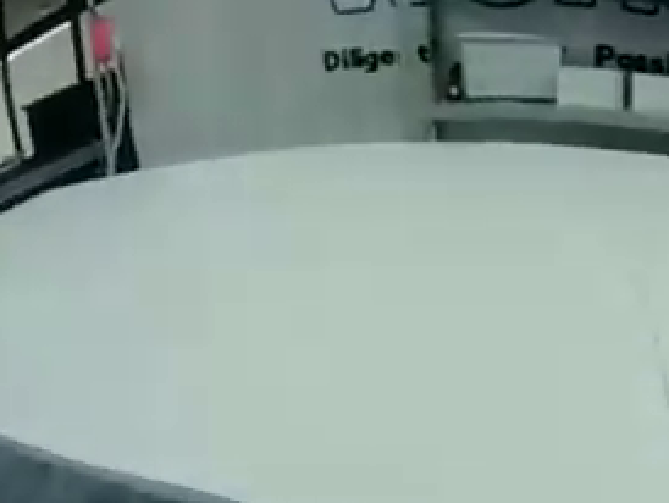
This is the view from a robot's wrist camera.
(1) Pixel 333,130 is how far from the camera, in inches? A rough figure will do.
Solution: 104 inches
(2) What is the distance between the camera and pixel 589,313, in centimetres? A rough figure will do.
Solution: 26 centimetres
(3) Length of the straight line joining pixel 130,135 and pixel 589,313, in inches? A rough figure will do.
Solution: 118 inches
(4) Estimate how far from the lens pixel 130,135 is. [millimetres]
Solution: 2842 millimetres
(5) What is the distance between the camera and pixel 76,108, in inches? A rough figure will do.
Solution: 136 inches
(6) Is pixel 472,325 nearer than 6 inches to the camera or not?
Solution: no
